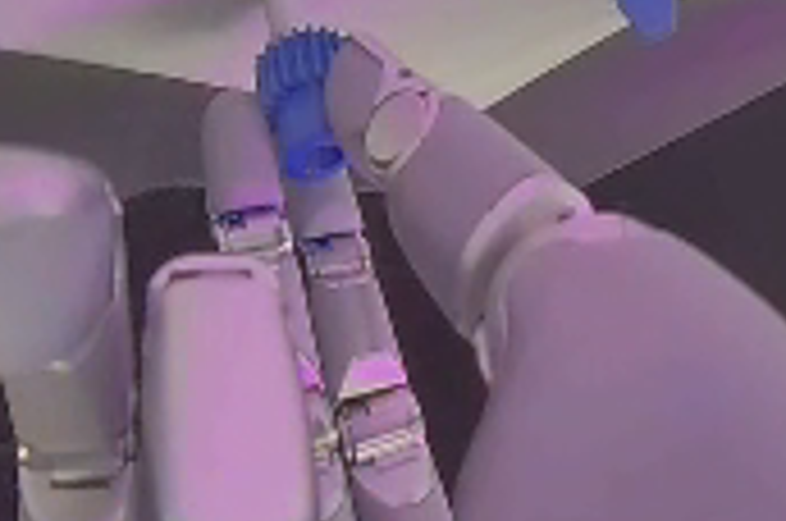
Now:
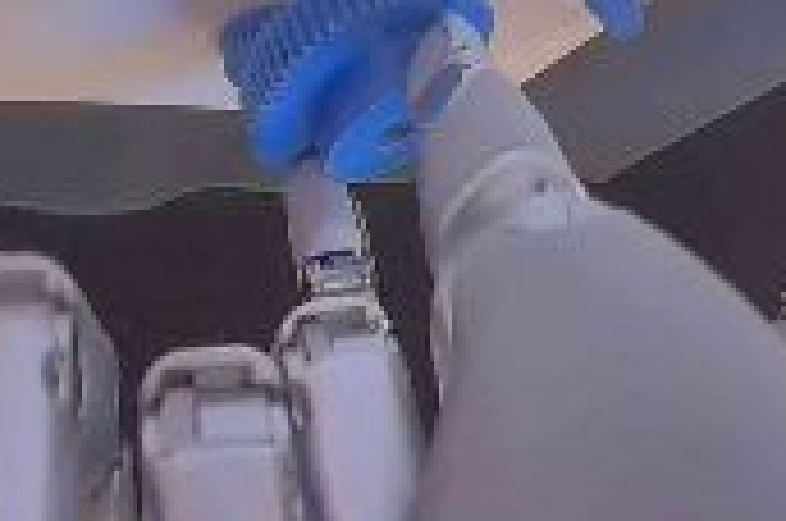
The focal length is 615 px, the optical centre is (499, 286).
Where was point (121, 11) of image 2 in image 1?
out of view
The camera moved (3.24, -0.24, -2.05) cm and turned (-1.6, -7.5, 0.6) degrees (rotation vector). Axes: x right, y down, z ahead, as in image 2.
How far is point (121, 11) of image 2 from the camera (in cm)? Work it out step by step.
Match in image 1: out of view, so can't triangulate
Depth ≈ 12.7 cm
